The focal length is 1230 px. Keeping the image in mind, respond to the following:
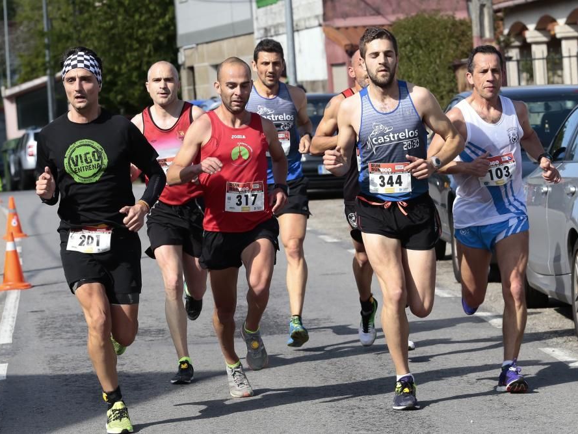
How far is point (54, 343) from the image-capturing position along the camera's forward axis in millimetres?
9567

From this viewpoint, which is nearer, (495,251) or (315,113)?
(495,251)

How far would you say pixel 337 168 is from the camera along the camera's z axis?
681cm

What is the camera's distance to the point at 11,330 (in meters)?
10.5

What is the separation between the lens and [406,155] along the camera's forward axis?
684 cm

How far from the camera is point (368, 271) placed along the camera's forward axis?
350 inches

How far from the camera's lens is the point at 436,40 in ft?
105

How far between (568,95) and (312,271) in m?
3.38

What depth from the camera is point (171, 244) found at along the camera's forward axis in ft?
27.0

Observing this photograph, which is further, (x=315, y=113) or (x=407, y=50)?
(x=407, y=50)

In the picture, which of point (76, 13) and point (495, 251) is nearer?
point (495, 251)

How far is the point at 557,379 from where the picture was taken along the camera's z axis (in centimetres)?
740

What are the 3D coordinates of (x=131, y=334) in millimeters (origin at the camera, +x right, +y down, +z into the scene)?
(-860, 637, 6666)

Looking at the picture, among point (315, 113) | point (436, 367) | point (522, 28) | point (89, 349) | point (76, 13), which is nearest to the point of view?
point (89, 349)

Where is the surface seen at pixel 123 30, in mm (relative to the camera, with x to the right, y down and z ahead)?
(-6650, -7488, 49331)

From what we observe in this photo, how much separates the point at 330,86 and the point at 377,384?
30013mm

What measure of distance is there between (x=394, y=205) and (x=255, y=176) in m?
0.85

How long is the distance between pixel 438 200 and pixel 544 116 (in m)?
1.45

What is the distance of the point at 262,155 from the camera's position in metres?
7.25

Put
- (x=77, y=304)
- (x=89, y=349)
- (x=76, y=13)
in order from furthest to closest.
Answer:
(x=76, y=13)
(x=77, y=304)
(x=89, y=349)

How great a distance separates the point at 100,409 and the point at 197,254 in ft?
5.03

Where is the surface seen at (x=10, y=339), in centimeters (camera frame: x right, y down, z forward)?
(-226, 99, 991)

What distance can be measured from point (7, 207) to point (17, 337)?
64.5ft
